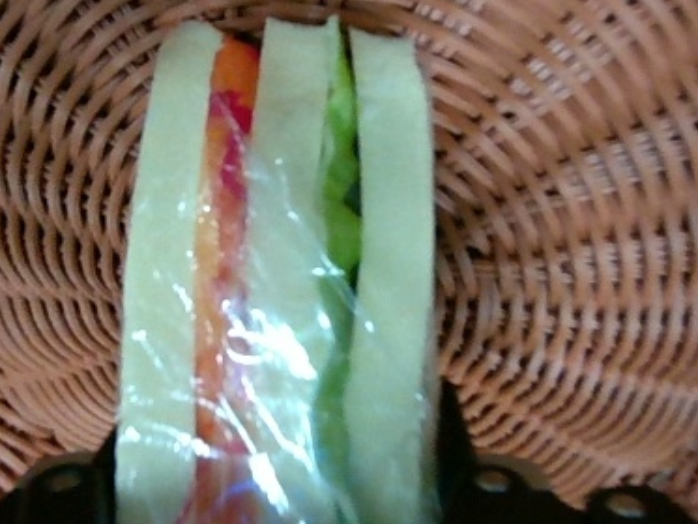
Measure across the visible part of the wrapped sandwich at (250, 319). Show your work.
Real size ≈ 4.7 cm
Opposite edges: (124, 319), (435, 319)
Apparent size = 435 - 124 = 311 px
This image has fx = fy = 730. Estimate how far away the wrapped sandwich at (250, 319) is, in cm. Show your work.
Distance from the camera = focal length · real size / apparent size = 730 · 4.7 / 311 = 11.0 cm
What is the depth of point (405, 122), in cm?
12.0
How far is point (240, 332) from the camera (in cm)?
10.8
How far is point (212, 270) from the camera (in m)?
0.11
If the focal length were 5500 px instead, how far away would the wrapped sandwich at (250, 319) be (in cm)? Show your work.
Distance from the camera = focal length · real size / apparent size = 5500 · 4.7 / 311 = 83.1 cm
